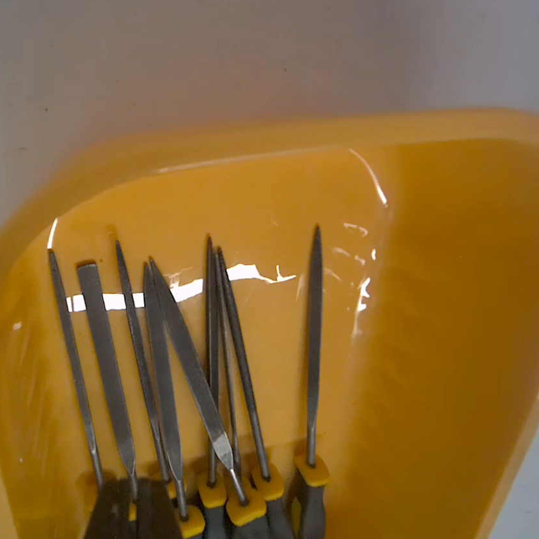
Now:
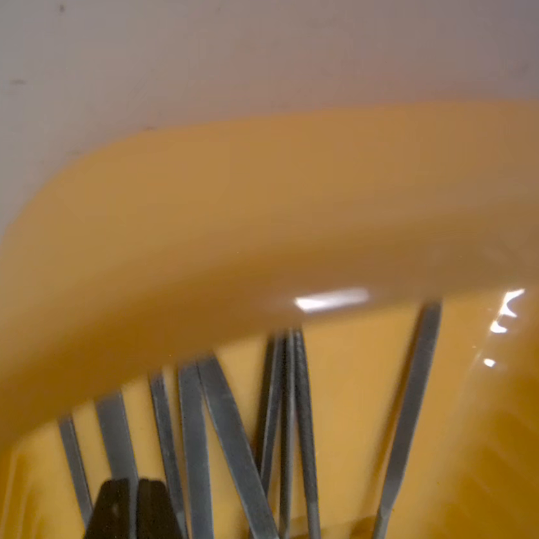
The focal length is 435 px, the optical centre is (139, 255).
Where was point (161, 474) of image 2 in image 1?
[126, 407]
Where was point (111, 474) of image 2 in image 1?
[90, 406]
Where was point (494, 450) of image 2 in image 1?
[369, 388]
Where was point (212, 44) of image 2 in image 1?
[132, 124]
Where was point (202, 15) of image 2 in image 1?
[125, 109]
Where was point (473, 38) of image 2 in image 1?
[287, 112]
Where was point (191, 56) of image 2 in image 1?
[121, 131]
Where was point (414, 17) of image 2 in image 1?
[248, 103]
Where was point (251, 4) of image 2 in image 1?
[152, 102]
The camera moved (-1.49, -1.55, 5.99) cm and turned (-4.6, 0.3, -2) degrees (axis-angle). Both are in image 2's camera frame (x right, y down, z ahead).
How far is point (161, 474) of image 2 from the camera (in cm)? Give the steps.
Same point in image 1: (126, 407)
Lens distortion: small, but non-square pixels can throw off triangulation
Depth: about 13.0 cm
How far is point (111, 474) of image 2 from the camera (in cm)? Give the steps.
Same point in image 1: (90, 406)
Lens distortion: small, but non-square pixels can throw off triangulation
Depth: about 12.5 cm
